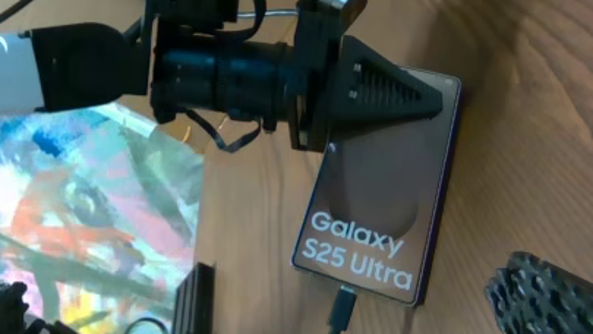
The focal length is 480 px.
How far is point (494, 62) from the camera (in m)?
0.318
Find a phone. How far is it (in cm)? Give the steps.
Pixel: (366, 240)
Endpoints: (324, 157), (444, 195)
Span in the image = √((444 − 324)² + (195 − 157)²) = 126 px
Real span ≈ 8.0 cm
Distance = focal length × real span ÷ span in the image = 480 × 8.0 ÷ 126 = 30.5 cm
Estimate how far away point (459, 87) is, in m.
0.323
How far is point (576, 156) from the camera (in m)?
0.234
